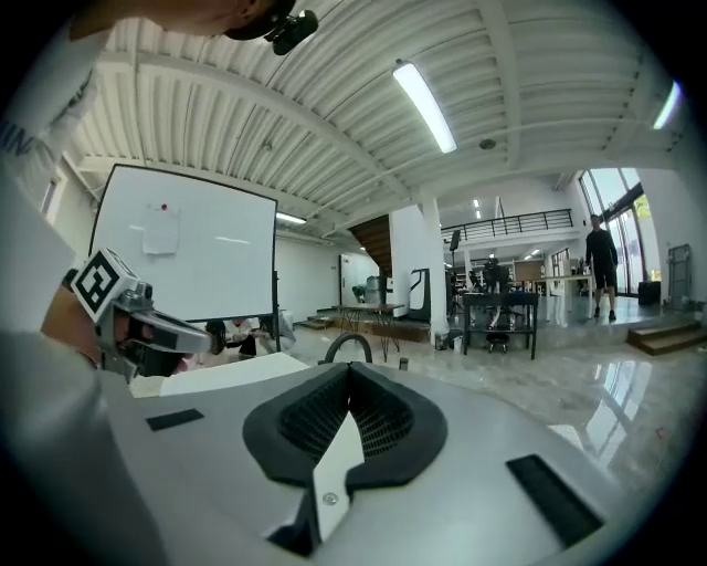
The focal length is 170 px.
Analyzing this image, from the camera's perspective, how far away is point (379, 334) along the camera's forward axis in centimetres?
343.0

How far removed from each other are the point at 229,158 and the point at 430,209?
341.7cm

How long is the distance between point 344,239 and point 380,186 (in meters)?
2.502

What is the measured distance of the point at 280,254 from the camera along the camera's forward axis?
4.545 meters

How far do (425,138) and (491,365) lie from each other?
9.993 ft

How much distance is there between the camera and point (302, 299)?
4.918 metres

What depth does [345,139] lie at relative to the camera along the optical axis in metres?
1.744

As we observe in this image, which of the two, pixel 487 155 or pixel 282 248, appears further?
pixel 282 248

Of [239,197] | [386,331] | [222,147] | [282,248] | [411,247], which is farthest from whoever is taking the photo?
[282,248]

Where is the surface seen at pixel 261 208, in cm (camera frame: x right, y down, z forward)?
(-69.1, -54.4, 113.0)

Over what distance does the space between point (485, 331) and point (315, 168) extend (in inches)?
140.37

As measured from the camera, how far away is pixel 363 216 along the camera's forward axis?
3.758 meters

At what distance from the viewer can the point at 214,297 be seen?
2.832ft

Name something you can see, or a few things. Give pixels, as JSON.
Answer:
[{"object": "faucet", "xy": [349, 336]}]

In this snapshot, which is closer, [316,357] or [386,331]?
[316,357]

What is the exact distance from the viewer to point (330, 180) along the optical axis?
108.30 inches

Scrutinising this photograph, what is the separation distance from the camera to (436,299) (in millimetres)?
2672

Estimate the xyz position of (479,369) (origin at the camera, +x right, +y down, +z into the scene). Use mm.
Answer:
(1525, 1074, 1581)
